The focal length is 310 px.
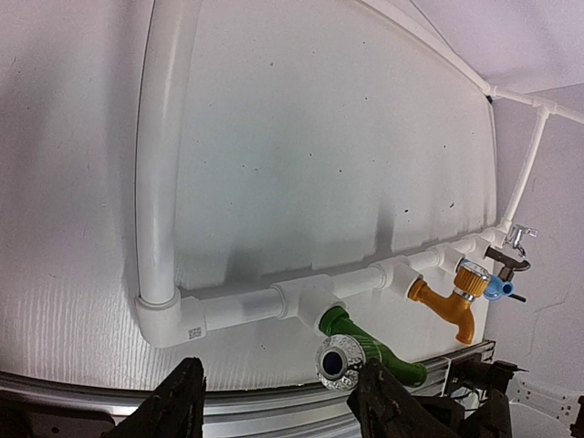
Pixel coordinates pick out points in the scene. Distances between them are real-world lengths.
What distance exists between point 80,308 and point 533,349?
92.0 cm

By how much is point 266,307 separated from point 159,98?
0.187 m

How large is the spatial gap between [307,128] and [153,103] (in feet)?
0.702

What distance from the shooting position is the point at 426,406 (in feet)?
0.577

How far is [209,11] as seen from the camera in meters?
0.260

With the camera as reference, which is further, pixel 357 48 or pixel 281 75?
pixel 357 48

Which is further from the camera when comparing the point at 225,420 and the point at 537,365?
the point at 537,365

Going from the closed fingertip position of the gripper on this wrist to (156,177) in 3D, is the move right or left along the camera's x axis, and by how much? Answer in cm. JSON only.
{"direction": "left", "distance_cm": 6.8}

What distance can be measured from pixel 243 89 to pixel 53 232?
209 millimetres

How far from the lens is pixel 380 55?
1.388 ft

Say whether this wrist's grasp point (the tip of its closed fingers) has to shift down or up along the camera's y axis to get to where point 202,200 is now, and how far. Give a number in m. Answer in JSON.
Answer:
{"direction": "up", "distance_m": 0.063}

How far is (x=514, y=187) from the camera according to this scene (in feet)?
2.308

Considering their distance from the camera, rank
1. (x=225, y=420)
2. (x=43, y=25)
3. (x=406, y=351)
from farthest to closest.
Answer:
(x=406, y=351) > (x=225, y=420) > (x=43, y=25)

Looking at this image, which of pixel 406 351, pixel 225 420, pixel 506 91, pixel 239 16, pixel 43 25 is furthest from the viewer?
pixel 506 91

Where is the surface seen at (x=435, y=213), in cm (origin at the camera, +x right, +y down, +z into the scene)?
(25.9, -0.1, 49.1)

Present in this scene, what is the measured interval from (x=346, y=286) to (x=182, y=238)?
17.4 cm

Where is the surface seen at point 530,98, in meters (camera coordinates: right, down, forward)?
(0.654, -0.307, 0.607)

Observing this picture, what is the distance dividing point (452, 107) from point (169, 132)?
62.1cm

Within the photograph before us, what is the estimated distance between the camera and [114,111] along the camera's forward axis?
0.694 ft

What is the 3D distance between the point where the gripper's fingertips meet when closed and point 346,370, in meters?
0.099

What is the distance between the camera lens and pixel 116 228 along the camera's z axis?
0.696 ft

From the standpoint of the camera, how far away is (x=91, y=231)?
20.0cm

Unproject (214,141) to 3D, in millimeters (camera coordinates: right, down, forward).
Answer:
(-61, -63, 264)

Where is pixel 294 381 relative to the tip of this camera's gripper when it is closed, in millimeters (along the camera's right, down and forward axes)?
(10, 131, 211)

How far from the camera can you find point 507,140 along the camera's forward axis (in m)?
0.739

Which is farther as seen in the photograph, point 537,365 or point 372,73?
point 537,365

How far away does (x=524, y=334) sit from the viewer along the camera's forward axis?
1.969ft
